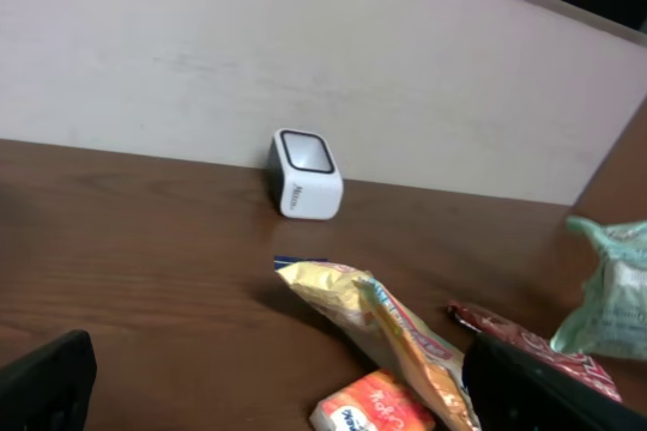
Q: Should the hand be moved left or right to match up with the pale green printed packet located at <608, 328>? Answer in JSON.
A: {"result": "right"}
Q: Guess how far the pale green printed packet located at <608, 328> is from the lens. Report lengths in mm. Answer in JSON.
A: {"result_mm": 189}
